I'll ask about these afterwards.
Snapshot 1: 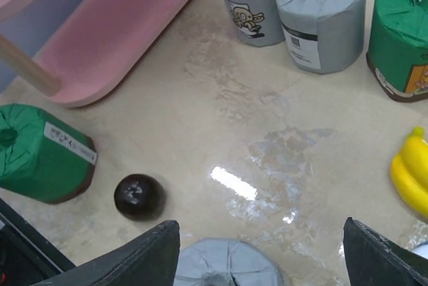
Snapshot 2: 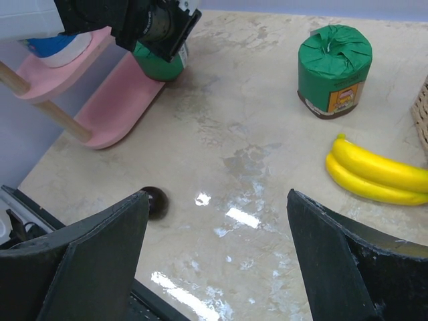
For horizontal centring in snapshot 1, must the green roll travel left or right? right
